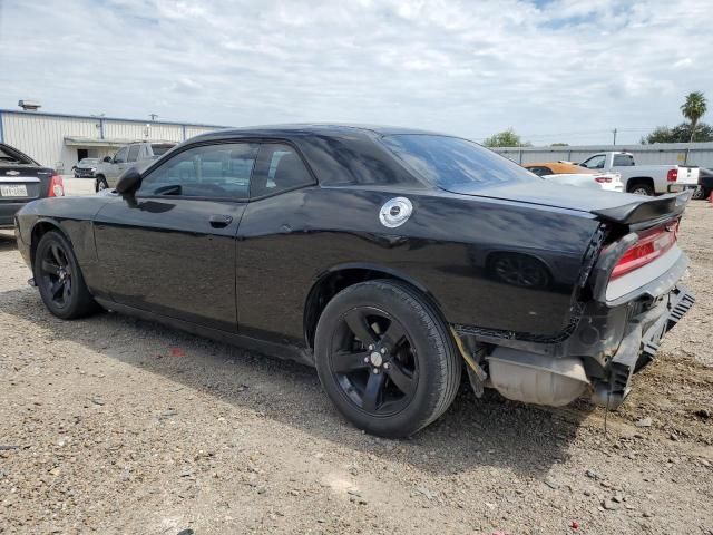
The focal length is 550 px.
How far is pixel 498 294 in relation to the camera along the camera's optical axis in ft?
7.67

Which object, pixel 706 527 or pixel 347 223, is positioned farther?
pixel 347 223

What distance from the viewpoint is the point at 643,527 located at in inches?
83.7

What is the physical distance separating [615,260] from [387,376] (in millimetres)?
1183

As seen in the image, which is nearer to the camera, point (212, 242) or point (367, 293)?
point (367, 293)

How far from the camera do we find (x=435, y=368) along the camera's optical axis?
252 cm

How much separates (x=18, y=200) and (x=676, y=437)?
801 cm

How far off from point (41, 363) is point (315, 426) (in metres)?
2.03

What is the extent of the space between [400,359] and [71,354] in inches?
96.2

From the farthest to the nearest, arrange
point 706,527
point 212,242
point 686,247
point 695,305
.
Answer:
point 686,247 > point 695,305 > point 212,242 > point 706,527

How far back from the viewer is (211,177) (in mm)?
3473

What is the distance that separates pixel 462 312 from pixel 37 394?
2.52 m

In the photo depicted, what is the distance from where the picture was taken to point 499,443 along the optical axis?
2.75 meters

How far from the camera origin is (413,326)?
2541 millimetres

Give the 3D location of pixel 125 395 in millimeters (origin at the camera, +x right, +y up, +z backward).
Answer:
(-1342, -740, -3217)

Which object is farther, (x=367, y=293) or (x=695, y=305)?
(x=695, y=305)

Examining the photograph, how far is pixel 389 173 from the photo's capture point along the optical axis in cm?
280

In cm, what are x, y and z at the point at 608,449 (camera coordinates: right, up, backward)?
(122, -88, -267)

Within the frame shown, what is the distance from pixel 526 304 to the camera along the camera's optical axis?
2.28 m

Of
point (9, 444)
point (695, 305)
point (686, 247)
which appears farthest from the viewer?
point (686, 247)

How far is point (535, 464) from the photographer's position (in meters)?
2.56

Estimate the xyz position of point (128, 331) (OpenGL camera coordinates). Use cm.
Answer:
(-177, -50, -431)

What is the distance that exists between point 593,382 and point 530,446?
50 centimetres
